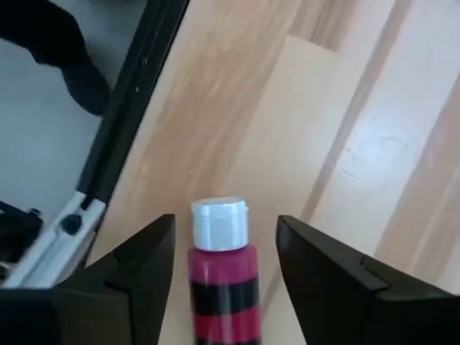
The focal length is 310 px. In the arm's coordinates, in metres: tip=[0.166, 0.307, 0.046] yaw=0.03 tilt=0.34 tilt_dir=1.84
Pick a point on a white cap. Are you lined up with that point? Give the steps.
White cap: pixel (219, 212)
Where the gripper would land: (227, 215)
Error right in the picture ≈ -0.003 m
Error up in the picture ≈ 0.001 m
Picture right, in the arm's axes = (cos(yaw), sin(yaw)) = (cos(0.03), sin(0.03)) = (1.000, 0.030)
Picture up, in the arm's axes = (-sin(yaw), cos(yaw)) = (-0.030, 1.000)
Move = error right × picture right + error up × picture up = -0.003 × (1.000, 0.030) + 0.001 × (-0.030, 1.000) = (-0.003, 0.001) m
Goal = tip + move = (0.166, 0.307) + (-0.003, 0.001) = (0.163, 0.308) m
Distance to move = √((-0.003)² + 0.001²) = 0.003 m
Lined up (within 0.02 m)? 0.003 < 0.02, so yes
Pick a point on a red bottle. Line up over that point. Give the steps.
Red bottle: pixel (221, 254)
Where the gripper would land: (227, 215)
Error right in the picture ≈ -0.003 m
Error up in the picture ≈ -0.017 m
Picture right, in the arm's axes = (cos(yaw), sin(yaw)) = (cos(0.03), sin(0.03)) = (1.000, 0.030)
Picture up, in the arm's axes = (-sin(yaw), cos(yaw)) = (-0.030, 1.000)
Move = error right × picture right + error up × picture up = -0.003 × (1.000, 0.030) + (-0.017) × (-0.030, 1.000) = (-0.002, -0.017) m
Goal = tip + move = (0.166, 0.307) + (-0.002, -0.017) = (0.164, 0.290) m
Distance to move = √((-0.002)² + (-0.017)²) = 0.017 m
Already lined up (within 0.02 m)? 0.017 < 0.02, so yes
